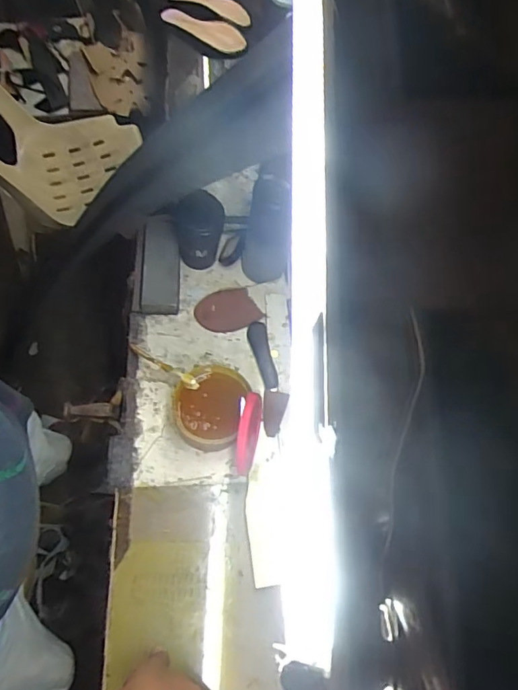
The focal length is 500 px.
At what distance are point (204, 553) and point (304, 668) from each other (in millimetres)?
606

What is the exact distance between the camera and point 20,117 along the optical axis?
1408 millimetres

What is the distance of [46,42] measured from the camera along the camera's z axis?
5.849 ft

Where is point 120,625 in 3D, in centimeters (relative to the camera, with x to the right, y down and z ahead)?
(-18.9, 38.3, 68.2)

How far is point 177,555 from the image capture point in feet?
2.371

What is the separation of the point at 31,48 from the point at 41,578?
1.743 metres

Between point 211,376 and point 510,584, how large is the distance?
481 millimetres

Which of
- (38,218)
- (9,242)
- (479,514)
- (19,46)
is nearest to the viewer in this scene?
(479,514)

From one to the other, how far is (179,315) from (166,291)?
0.161 ft

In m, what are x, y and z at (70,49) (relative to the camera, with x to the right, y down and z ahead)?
(-0.670, -1.049, 1.773)

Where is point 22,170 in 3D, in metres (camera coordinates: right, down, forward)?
(-0.674, -0.498, 1.424)

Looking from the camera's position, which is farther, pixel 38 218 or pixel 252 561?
pixel 38 218

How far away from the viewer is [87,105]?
1731 millimetres

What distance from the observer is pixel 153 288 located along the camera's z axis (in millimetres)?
894

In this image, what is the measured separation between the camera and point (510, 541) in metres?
0.449

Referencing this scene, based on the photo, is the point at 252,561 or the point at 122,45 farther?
the point at 122,45

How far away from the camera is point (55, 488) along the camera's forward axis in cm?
142.5

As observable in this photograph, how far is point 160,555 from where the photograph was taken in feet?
2.369

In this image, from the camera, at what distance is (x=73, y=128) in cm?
149.0

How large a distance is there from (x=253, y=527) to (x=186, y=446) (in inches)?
6.40

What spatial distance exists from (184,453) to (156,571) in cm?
17.5

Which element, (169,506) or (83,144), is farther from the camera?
(83,144)

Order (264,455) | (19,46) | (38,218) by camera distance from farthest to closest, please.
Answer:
(19,46), (38,218), (264,455)
